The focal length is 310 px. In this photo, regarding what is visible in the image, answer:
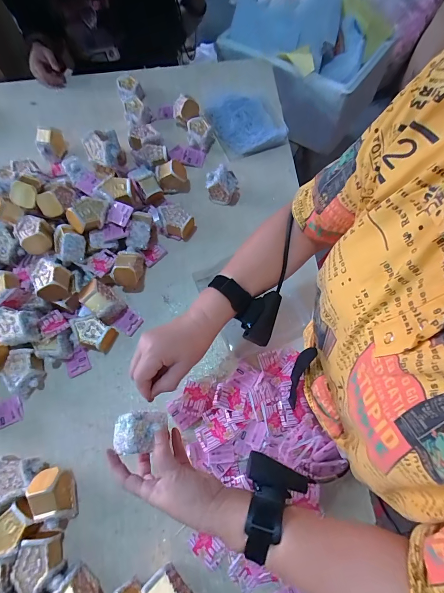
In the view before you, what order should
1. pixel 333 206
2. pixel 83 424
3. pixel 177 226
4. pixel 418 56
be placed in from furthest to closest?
1. pixel 418 56
2. pixel 177 226
3. pixel 83 424
4. pixel 333 206

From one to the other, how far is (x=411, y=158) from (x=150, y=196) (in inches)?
23.96

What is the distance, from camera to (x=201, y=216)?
2.445 ft

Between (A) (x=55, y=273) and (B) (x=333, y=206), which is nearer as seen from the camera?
(B) (x=333, y=206)

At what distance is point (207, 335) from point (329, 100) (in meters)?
0.955

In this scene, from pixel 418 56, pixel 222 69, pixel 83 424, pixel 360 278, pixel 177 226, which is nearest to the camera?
pixel 360 278

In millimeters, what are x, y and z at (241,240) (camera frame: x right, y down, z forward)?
(46, -132, 730)

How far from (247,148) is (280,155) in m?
0.090

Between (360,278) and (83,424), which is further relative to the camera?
(83,424)

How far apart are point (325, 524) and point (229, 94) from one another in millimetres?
980

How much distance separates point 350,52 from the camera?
1.026 metres

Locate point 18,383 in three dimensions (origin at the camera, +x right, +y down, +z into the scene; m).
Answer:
(-0.381, 0.163, 0.578)

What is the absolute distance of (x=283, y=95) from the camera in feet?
3.273

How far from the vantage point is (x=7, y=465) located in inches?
20.78

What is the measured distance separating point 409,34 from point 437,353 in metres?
2.143

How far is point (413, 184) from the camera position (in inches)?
8.82

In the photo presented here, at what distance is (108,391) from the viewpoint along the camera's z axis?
0.604 metres

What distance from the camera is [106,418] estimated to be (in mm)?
590

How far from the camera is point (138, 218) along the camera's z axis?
2.269ft

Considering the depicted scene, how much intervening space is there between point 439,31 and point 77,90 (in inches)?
76.55

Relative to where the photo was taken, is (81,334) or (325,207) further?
(81,334)

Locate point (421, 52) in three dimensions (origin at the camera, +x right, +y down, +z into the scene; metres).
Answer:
(1.096, -1.340, 1.696)

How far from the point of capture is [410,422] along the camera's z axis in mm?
222
